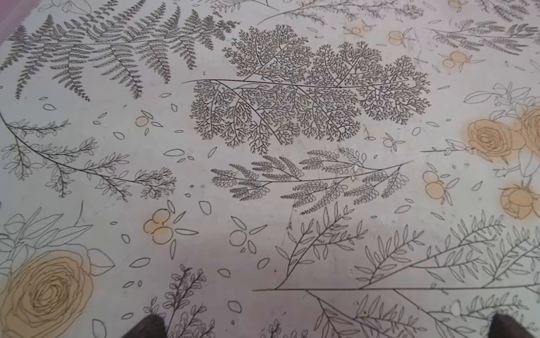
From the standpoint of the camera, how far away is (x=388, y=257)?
0.16m

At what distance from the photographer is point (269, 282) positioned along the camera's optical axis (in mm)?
161

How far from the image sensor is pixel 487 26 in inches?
8.89

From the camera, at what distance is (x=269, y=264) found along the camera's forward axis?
0.17 meters

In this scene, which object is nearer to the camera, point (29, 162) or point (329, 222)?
point (329, 222)

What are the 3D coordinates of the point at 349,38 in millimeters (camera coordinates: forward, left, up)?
(234, -60, 91)

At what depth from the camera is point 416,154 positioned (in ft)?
0.60

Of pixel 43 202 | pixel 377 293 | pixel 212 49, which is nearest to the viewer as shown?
pixel 377 293

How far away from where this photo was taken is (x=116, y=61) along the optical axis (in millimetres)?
245

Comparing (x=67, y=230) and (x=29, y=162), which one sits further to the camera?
(x=29, y=162)

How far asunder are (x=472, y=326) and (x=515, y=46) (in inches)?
7.55

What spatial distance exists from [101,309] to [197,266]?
4.2cm

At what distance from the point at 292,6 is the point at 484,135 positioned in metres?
0.17

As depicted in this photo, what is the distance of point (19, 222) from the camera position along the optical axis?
0.19 meters

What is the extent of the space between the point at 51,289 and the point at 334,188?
5.40 inches

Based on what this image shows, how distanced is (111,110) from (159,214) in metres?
0.08

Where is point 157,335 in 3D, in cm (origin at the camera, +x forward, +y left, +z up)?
(9.7, 2.8, -4.0)

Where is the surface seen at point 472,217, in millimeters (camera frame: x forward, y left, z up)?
(160, -106, -24)

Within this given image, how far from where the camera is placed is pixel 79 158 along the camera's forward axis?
0.685 feet

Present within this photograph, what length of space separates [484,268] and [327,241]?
0.08m

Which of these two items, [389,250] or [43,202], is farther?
[43,202]

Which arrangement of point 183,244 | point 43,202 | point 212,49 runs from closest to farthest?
point 183,244 → point 43,202 → point 212,49

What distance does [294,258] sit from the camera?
6.47 inches
